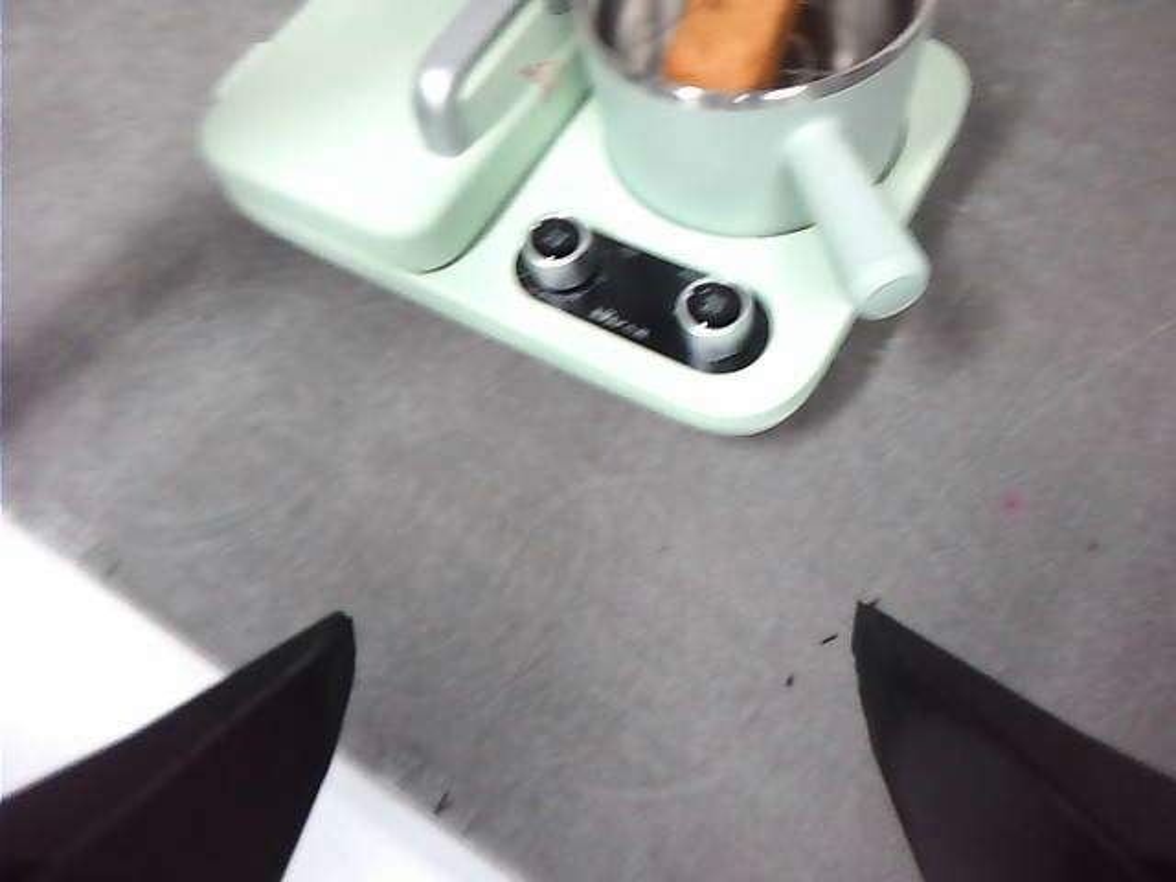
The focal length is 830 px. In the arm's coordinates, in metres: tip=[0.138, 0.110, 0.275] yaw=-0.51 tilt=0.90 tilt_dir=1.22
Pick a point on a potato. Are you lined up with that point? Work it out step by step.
Potato: at (732, 41)
Where the gripper would land if it went straight down: (721, 814)
Gap right in the image ≈ 0.031 m
Gap up in the image ≈ 0.288 m
Image right, in the arm's axes = (cos(yaw), sin(yaw)) = (cos(-0.51), sin(-0.51)) = (0.873, -0.488)
Image up, in the arm's axes = (-sin(yaw), cos(yaw)) = (0.488, 0.873)
Move = gap right × image right + gap up × image up = 0.031 × (0.873, -0.488) + 0.288 × (0.488, 0.873) = (0.168, 0.236) m
Goal = tip + move = (0.138, 0.110) + (0.168, 0.236) = (0.306, 0.346) m
Distance to move = √(0.168² + 0.236²) = 0.290 m
Lined up (within 0.02 m)? 0.290 ≥ 0.02, so no
